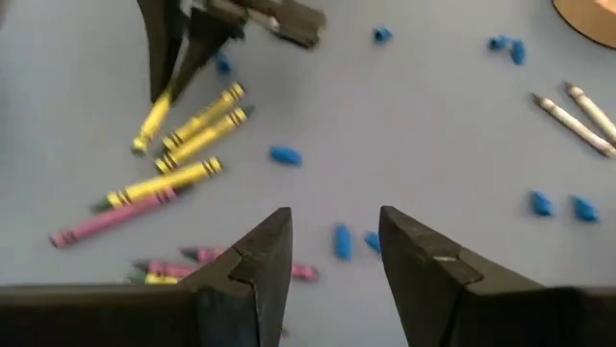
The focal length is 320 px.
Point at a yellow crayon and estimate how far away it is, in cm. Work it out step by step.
Pixel: (234, 93)
Endpoints: (164, 148), (243, 86)
Size in pixels = √((243 − 164)² + (148 − 86)²) = 100 px
Physical size ≈ 8.4 cm
Distance from the camera = focal length × physical size ÷ size in pixels = 320 × 8.4 ÷ 100 = 26.9 cm
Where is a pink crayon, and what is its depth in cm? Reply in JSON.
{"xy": [110, 218], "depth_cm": 21.4}
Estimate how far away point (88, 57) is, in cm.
26.8
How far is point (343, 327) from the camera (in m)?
0.209
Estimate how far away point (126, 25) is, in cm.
28.7
